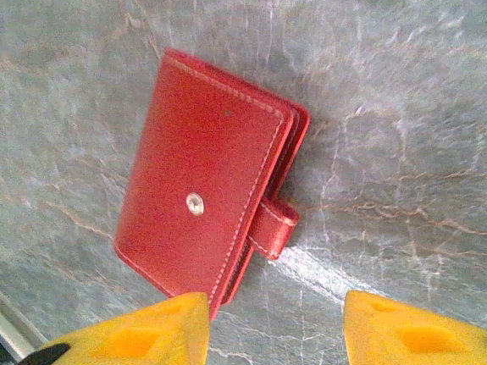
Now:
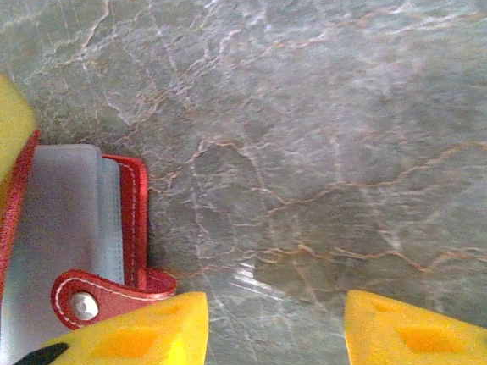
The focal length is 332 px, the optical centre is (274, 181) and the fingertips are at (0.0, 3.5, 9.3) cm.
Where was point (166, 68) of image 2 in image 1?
[351, 35]
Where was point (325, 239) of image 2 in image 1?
[442, 210]
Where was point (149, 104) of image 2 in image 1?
[323, 61]
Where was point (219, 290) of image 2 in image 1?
[330, 227]
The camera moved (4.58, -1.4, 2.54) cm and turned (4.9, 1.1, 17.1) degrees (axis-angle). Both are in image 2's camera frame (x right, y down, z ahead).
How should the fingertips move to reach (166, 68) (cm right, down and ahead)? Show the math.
In image 1: (351, 35)
Lens distortion: small
Corrected for the turn = (351, 35) rotated by (-4.9, -1.1, -17.1) degrees = (301, 53)
Shift in x = 301 - 166 = 135 px
Pixels from centre = 301 - 274 = 27 px
Depth = (focal length × move right - pixels from centre × move ahead) / shift = (332 × 4.58 - 27 × 2.54) / 135 = (1520.56 - 68.58) / 135 = 1451.98 / 135 = 10.8 cm
Right of the camera = (x - centre x) × depth / focal length = (166 - 274) × 10.8 / 332 = -3.5 cm
Down from the camera = (y - centre y) × depth / focal length = (68 - 181) × 10.8 / 332 = -3.7 cm
From the fingertips = (right, down, depth) - fingertips = (-3.5, -3.7, 10.8) - (0.0, 3.5, 9.3) = (-3.5, -7.2, 1.5) cm
Between the fingers? no
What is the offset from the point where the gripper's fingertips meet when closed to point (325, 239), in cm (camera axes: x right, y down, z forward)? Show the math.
In image 1: (442, 210)
Lens distortion: small
Corrected for the turn = (442, 210) rotated by (-4.9, -1.1, -17.1) degrees = (440, 188)
Shift in x = 440 - 325 = 115 px
Pixels from centre = 440 - 274 = 166 px
Depth = (focal length × move right - pixels from centre × move ahead) / shift = (332 × 4.58 - 166 × 2.54) / 115 = (1520.56 - 421.64) / 115 = 1098.92 / 115 = 9.6 cm
Right of the camera = (x - centre x) × depth / focal length = (325 - 274) × 9.6 / 332 = 1.5 cm
Down from the camera = (y - centre y) × depth / focal length = (239 - 181) × 9.6 / 332 = 1.7 cm
From the fingertips = (right, down, depth) - fingertips = (1.5, 1.7, 9.6) - (0.0, 3.5, 9.3) = (1.5, -1.8, 0.3) cm
Between the fingers? maybe
